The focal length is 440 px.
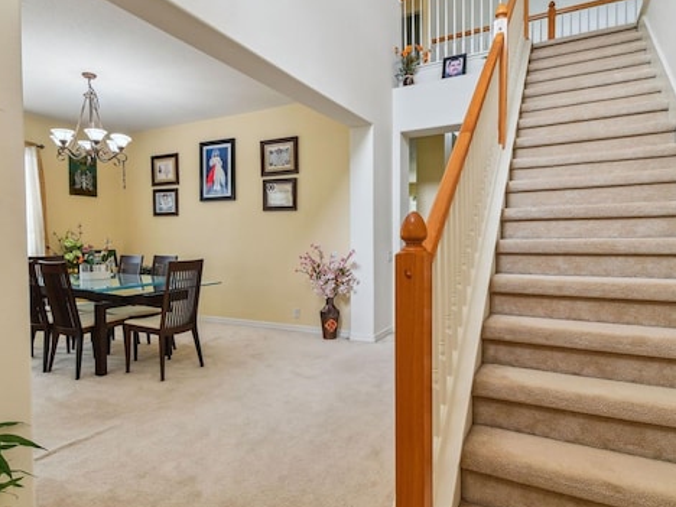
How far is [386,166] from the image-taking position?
4.68 m

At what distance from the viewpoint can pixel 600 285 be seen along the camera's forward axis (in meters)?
2.03

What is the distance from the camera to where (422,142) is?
20.4 ft

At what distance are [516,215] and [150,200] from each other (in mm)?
5298

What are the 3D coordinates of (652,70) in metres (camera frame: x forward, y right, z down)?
(3.33, 2.39, -1.40)

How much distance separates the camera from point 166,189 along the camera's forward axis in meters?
6.15

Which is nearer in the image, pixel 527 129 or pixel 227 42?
pixel 227 42

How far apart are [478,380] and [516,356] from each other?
0.91 ft

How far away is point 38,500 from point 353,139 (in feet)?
12.1

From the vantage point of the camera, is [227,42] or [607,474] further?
[227,42]

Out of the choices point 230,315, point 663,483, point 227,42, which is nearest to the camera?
point 663,483

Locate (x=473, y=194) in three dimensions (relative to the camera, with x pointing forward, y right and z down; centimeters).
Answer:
(217, 67, -29)

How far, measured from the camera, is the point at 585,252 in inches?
89.2

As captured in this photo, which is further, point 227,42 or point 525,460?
point 227,42

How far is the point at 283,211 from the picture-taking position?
17.5ft

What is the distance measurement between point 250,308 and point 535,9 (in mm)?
6401

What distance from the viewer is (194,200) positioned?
19.5 ft

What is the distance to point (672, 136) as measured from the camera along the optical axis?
2.77m

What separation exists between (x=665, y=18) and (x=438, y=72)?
194 centimetres

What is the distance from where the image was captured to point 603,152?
2795 millimetres

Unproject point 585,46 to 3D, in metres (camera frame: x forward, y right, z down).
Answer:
(4.13, 2.34, -1.96)

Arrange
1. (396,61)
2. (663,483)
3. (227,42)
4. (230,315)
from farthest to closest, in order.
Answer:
1. (230,315)
2. (396,61)
3. (227,42)
4. (663,483)

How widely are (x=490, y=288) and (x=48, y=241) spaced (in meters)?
5.53
